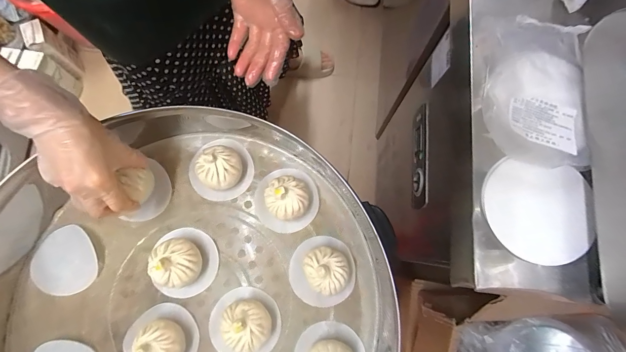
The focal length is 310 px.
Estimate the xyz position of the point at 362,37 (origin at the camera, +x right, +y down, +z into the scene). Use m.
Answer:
(0.189, -0.532, 1.185)

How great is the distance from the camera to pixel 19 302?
1.401ft

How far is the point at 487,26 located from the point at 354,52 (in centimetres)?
95.1

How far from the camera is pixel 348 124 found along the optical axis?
115.5cm

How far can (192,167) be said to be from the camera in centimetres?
46.8

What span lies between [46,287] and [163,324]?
180mm

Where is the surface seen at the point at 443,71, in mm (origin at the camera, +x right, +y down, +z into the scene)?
(187, -150, 441)

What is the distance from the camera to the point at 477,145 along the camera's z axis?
0.933ft

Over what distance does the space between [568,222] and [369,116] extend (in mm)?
867

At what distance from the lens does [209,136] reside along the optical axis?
0.481 meters

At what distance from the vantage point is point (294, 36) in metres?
0.327

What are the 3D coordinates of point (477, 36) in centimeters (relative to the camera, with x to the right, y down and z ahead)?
(16.4, -14.0, 30.8)

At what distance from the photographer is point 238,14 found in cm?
36.7

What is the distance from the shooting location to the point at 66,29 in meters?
1.078

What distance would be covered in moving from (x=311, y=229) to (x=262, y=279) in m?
0.100

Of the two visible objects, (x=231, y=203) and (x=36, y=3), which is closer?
(x=231, y=203)

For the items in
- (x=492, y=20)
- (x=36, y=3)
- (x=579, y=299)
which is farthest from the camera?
(x=36, y=3)

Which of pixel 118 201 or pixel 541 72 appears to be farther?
pixel 118 201

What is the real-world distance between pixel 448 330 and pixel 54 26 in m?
1.495

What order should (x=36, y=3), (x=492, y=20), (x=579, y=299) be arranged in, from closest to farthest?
(x=579, y=299) → (x=492, y=20) → (x=36, y=3)

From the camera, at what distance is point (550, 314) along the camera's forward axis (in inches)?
16.29

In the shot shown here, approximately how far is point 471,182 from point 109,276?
1.583ft
